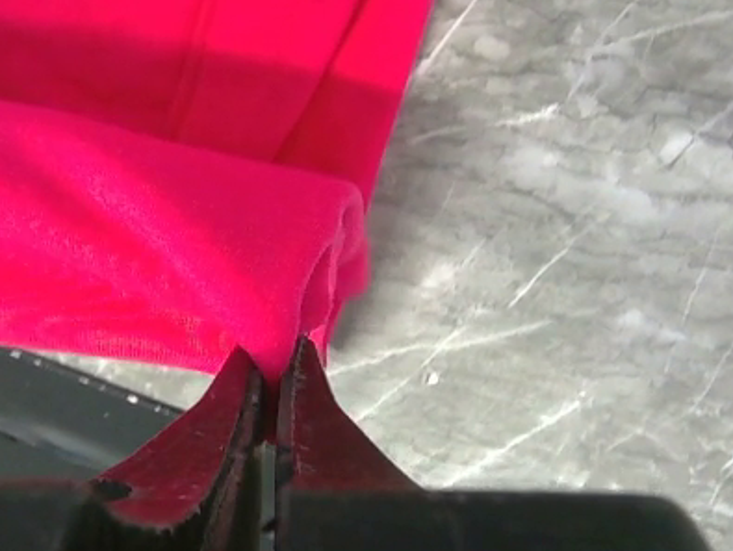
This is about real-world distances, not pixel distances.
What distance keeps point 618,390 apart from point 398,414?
8.8 centimetres

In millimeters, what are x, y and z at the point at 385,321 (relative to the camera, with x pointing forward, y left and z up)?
(282, -7, -18)

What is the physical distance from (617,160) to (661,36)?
0.038m

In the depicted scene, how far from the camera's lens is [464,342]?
0.917 ft

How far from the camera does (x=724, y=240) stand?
0.768 feet

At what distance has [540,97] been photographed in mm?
220

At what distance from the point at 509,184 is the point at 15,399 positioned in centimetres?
27.6

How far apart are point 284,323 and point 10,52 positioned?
0.174 meters

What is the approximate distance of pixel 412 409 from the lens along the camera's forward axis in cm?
30.6

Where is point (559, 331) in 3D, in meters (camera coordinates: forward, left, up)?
(0.267, -0.068, -0.020)

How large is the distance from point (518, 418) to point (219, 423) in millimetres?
218

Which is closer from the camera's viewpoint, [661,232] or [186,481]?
[186,481]

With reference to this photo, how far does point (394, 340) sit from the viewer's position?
287mm

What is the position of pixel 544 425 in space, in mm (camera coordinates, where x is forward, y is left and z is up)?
(295, -70, -59)

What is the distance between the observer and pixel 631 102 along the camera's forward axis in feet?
0.708

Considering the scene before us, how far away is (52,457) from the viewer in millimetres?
381

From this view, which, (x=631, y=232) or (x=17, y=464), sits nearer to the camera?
(x=631, y=232)

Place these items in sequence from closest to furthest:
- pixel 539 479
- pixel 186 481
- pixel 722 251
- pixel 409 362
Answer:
pixel 186 481
pixel 722 251
pixel 409 362
pixel 539 479

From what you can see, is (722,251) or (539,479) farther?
(539,479)

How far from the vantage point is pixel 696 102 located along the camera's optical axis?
8.34 inches

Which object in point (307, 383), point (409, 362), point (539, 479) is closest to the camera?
point (307, 383)

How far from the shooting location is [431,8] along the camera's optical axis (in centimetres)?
21.0

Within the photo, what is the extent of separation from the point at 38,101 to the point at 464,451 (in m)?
0.217
